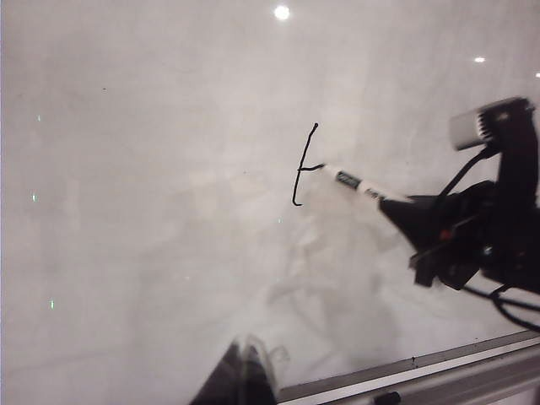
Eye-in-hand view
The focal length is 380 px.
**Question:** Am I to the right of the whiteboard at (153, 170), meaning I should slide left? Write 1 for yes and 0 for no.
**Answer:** 1

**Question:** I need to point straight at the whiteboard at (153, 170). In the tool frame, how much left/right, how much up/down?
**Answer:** left by 10.2 centimetres, down by 5.8 centimetres

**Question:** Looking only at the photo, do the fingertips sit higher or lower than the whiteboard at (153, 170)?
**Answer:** lower

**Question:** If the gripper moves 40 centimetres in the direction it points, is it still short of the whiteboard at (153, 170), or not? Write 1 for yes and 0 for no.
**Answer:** 0

